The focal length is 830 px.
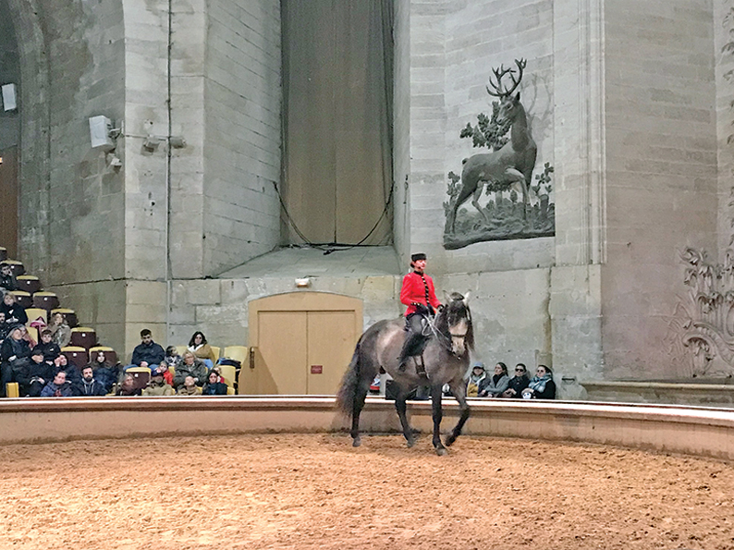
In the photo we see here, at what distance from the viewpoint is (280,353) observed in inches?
588

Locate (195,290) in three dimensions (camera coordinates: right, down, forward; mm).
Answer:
(-3137, 288, 15176)

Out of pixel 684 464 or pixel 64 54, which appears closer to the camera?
pixel 684 464

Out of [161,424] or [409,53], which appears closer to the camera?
[161,424]

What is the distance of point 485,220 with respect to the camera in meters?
13.5

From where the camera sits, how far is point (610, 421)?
775 centimetres

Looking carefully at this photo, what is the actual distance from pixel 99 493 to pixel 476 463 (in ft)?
10.1

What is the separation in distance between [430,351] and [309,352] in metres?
7.50

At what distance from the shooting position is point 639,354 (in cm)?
1223

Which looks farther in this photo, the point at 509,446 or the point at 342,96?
the point at 342,96

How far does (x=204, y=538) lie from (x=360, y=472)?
2.30 m

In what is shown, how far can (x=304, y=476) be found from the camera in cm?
660

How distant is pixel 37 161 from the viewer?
16.8 metres

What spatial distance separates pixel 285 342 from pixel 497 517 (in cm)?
1012

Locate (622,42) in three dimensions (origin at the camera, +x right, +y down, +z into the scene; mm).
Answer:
(3853, -3498, 12514)

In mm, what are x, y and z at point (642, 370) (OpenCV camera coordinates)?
(4061, 1401, 12215)

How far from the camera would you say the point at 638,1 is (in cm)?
1262

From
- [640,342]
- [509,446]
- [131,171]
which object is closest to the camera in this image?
[509,446]

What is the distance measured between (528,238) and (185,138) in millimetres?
6633

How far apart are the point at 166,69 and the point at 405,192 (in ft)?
16.4

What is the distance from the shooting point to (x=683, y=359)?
12.4m

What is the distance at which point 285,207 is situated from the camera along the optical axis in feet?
57.5

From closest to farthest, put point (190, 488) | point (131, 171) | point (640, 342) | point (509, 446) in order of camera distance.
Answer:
point (190, 488) < point (509, 446) < point (640, 342) < point (131, 171)
